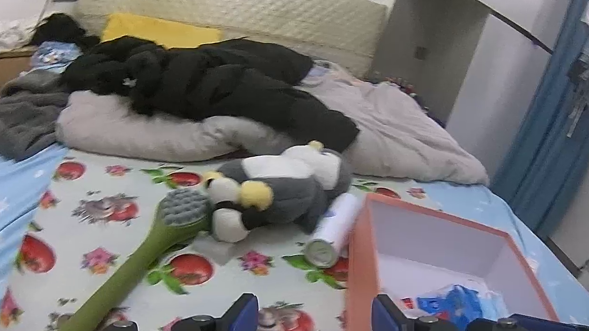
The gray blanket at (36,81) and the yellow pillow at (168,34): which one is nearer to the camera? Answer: gray blanket
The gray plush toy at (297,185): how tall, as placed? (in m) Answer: 0.100
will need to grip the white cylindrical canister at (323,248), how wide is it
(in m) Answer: 0.054
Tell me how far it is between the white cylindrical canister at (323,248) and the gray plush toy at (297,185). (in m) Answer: 0.116
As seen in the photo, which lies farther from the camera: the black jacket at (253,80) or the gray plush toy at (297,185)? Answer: black jacket
